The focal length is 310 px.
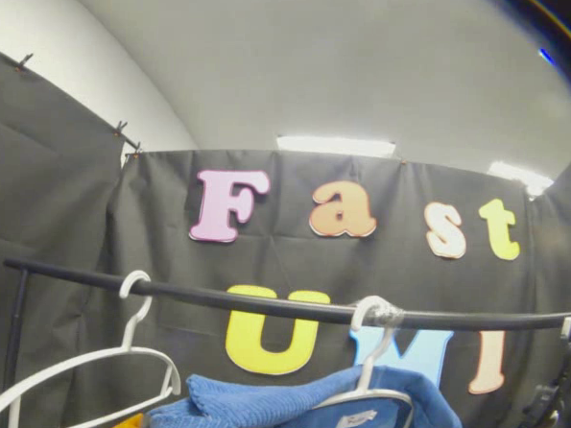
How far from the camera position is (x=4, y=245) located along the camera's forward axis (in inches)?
22.99

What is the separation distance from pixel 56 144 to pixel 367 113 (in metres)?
2.503

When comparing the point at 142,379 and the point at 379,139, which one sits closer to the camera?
the point at 142,379

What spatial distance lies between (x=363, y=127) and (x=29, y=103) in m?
2.683

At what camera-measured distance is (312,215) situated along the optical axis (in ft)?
3.481

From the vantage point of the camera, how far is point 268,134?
301.2 cm

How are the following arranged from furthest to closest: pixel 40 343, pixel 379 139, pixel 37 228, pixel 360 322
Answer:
1. pixel 379 139
2. pixel 37 228
3. pixel 40 343
4. pixel 360 322

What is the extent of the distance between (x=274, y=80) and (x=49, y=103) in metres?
1.869

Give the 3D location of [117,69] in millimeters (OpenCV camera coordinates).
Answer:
(-981, -1158, 1634)

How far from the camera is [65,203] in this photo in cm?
84.8

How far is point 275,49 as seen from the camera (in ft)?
6.762

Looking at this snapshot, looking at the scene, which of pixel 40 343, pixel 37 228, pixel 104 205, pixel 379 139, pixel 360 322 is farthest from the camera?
pixel 379 139

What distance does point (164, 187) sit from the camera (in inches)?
43.61

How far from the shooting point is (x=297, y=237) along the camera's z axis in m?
1.022

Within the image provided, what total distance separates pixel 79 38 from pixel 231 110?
156.8 cm

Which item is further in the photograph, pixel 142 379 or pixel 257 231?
pixel 257 231

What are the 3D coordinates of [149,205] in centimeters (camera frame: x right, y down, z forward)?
(-50.3, -4.2, 106.2)

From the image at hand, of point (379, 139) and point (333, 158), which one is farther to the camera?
point (379, 139)

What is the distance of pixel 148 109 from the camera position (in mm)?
2013

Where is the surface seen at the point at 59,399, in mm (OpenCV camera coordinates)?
(-660, 688, 607)

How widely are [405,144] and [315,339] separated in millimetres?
2619

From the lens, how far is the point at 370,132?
2.870 meters

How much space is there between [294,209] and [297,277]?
26.7cm
